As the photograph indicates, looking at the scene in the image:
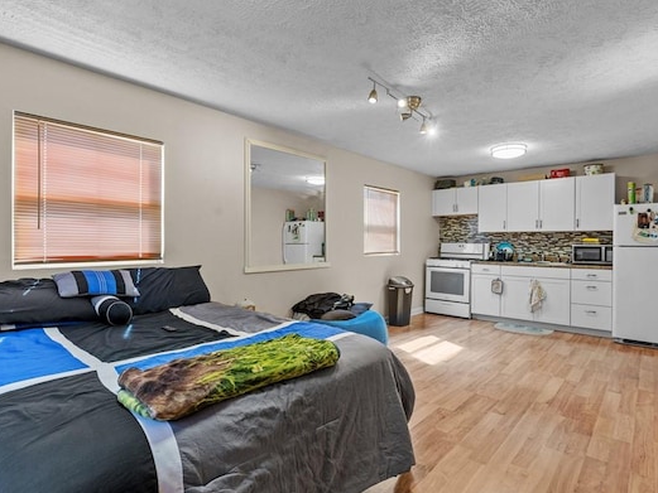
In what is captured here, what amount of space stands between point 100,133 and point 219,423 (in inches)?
101

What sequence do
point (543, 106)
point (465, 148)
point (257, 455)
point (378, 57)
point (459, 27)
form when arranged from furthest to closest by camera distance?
1. point (465, 148)
2. point (543, 106)
3. point (378, 57)
4. point (459, 27)
5. point (257, 455)

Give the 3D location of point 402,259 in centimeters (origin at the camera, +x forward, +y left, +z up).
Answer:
(571, -118, -20)

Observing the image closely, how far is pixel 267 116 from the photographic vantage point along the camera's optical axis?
3557 millimetres

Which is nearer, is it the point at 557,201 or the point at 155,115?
the point at 155,115

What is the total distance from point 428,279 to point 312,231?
268cm

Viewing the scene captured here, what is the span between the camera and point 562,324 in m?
4.71

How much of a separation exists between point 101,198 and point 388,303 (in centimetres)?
379

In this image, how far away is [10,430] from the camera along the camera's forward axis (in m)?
1.03

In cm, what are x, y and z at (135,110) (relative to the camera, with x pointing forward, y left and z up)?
(297, 149, 106)

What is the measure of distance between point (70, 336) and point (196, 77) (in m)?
1.92

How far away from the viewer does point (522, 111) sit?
10.5 ft

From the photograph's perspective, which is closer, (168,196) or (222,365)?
(222,365)

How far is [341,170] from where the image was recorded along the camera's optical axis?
4.67 m

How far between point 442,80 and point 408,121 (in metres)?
0.93

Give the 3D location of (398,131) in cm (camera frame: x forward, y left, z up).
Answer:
(387, -76, 123)

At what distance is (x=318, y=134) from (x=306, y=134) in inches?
5.7

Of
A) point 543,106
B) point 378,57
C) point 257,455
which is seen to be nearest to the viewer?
point 257,455

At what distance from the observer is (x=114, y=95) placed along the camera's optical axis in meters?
2.86

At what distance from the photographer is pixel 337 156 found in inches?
182

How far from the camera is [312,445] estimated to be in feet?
4.60

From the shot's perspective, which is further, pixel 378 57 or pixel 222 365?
pixel 378 57

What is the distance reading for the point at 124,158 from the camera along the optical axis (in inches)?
117
